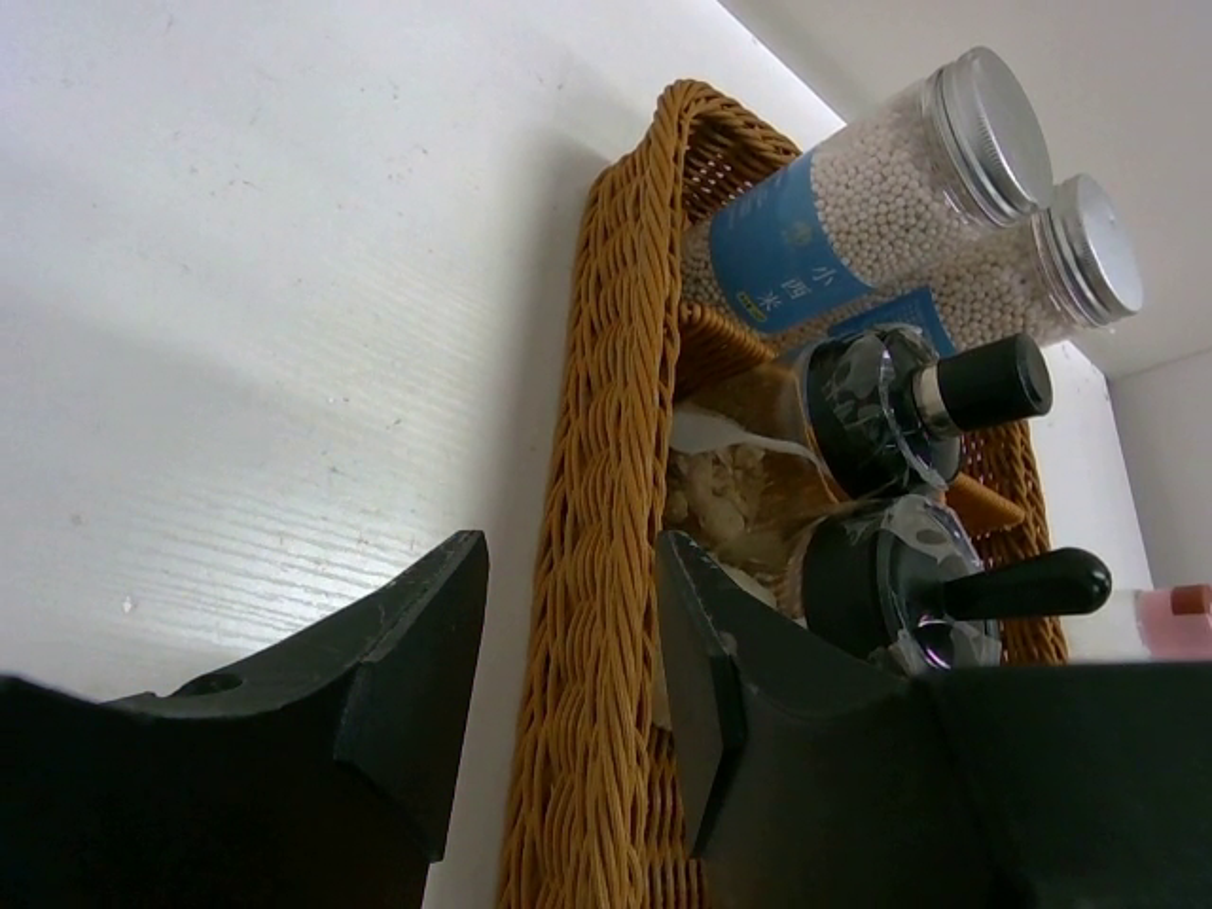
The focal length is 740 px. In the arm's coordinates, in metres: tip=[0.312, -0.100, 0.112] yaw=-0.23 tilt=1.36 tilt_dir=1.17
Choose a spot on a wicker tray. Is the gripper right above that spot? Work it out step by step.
Wicker tray: pixel (595, 813)
Where the gripper would land: (364, 626)
Gap right in the image ≈ 0.049 m
Gap up in the image ≈ -0.051 m
Image right, in the arm's axes = (cos(yaw), sin(yaw)) = (cos(-0.23), sin(-0.23)) = (0.974, -0.228)
Image up, in the arm's axes = (-sin(yaw), cos(yaw)) = (0.228, 0.974)
Move = gap right * image right + gap up * image up = 0.049 * (0.974, -0.228) + (-0.051) * (0.228, 0.974) = (0.036, -0.061) m
Goal = tip + move = (0.312, -0.100) + (0.036, -0.061) = (0.348, -0.161) m
Distance to move = sqrt(0.036^2 + (-0.061)^2) = 0.071 m
Lined up (within 0.02 m)? 0.071 >= 0.02, so no
